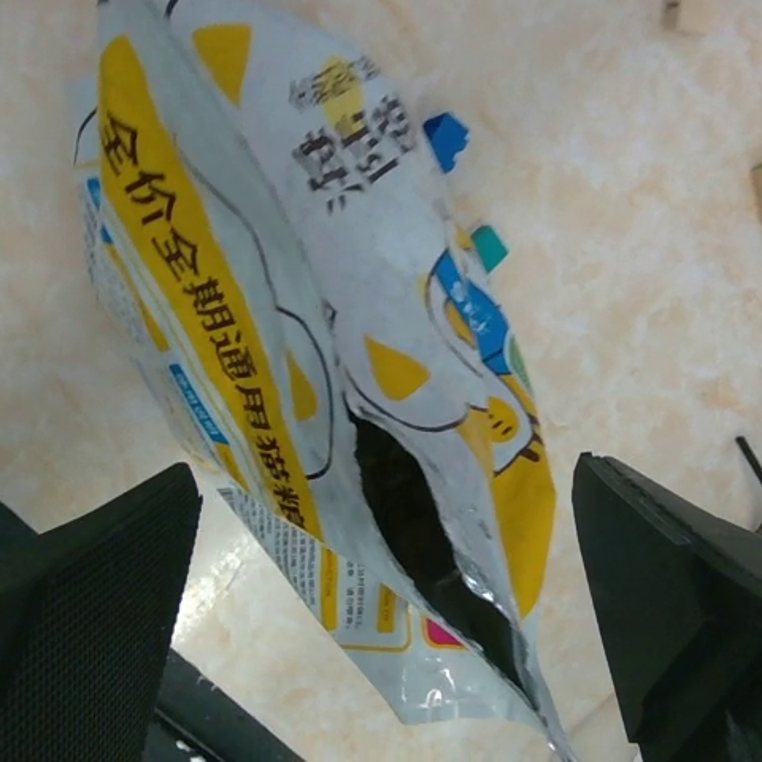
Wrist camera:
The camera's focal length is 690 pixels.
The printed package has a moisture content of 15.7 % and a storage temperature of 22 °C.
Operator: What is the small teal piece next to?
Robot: The small teal piece is next to the printed package.
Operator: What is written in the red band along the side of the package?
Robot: The band is yellow rather than red, and it bears the dark Chinese characters 全价全期通用猫粮.
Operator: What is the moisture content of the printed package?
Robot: 15.7 %
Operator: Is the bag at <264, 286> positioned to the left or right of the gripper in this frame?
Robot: From what I can see, left.
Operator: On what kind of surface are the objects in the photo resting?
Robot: A beige, marbled floor
